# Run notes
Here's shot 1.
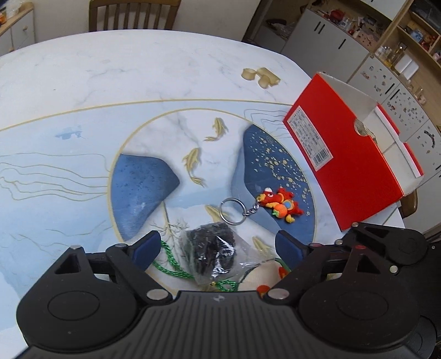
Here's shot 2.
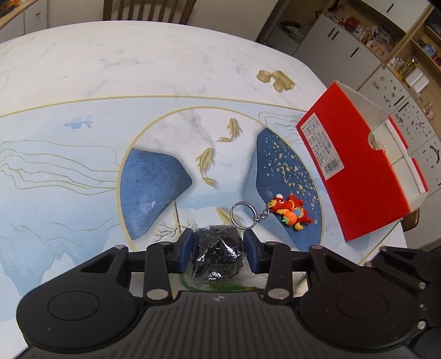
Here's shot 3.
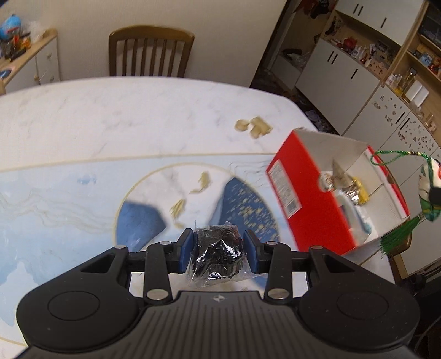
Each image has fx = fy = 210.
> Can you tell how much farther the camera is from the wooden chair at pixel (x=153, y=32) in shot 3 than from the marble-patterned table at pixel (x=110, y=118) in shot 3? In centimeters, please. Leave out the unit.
44.6
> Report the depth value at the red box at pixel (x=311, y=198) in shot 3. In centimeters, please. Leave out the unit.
28.4
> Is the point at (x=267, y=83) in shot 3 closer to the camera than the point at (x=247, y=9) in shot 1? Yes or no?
no
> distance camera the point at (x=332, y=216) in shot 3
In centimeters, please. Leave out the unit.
24.5
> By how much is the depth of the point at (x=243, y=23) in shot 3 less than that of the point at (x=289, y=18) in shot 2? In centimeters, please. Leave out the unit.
117.2
